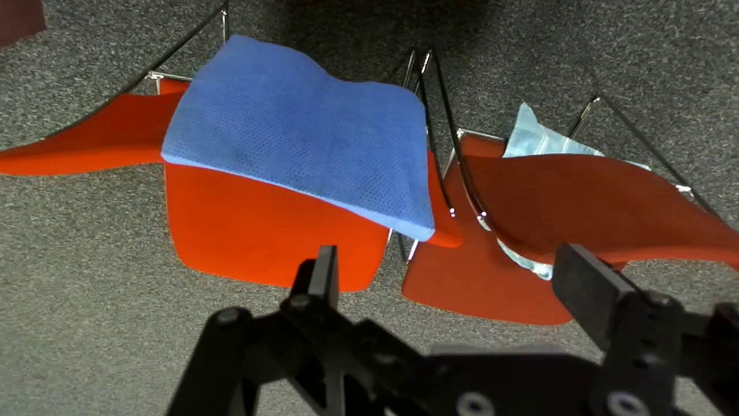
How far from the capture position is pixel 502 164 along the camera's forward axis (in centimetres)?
59.1

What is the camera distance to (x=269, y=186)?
715 millimetres

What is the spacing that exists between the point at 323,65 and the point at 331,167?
29.76 inches

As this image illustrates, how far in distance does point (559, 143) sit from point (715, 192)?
0.92 metres

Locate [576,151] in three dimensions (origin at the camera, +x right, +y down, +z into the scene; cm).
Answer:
(38.7, -10.2, 71.9)

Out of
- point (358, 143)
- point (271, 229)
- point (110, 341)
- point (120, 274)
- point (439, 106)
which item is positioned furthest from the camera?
point (110, 341)

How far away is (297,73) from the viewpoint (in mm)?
421

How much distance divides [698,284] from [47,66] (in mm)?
2233

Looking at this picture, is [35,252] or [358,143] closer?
[358,143]

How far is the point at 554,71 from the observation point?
1.02m

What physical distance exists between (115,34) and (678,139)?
5.083 feet

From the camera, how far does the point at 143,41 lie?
1.00 metres

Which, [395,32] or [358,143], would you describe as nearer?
[358,143]

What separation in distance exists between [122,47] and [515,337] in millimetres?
1733

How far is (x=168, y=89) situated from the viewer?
0.64 meters

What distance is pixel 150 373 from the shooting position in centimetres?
193.9

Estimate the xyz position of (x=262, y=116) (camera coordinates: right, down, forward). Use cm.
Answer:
(-9.1, -8.3, 35.9)

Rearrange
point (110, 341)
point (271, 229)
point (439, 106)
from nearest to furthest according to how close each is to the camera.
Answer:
point (271, 229) < point (439, 106) < point (110, 341)

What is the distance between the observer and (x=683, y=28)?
0.96 m

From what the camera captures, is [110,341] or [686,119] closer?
[686,119]

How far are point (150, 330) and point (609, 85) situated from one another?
1.93m

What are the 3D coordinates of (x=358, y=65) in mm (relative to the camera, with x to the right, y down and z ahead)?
(-14, -368, 1026)

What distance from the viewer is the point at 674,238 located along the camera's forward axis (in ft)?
1.30
